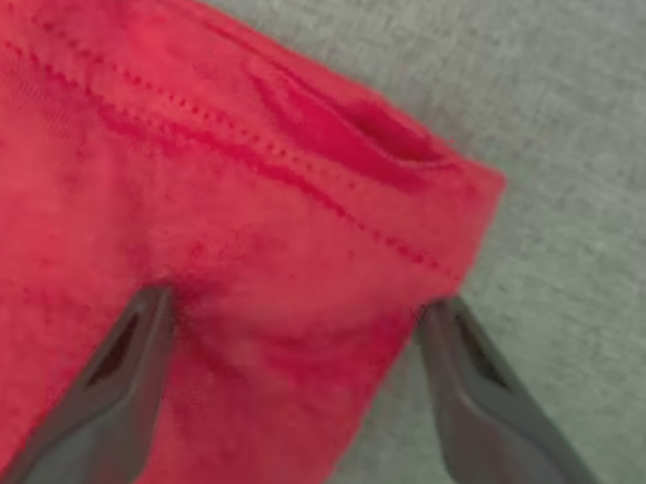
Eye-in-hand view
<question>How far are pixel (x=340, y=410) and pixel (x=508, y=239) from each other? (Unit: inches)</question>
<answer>1.5 inches.</answer>
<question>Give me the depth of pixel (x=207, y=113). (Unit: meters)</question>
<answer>0.095 meters.</answer>
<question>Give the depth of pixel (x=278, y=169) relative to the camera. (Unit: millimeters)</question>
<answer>95 millimeters.</answer>
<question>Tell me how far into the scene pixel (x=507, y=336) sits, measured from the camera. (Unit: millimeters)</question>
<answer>101 millimeters.</answer>
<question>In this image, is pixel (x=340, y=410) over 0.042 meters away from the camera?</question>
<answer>Yes.</answer>
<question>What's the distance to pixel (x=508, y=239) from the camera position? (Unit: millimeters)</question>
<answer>101 millimeters.</answer>
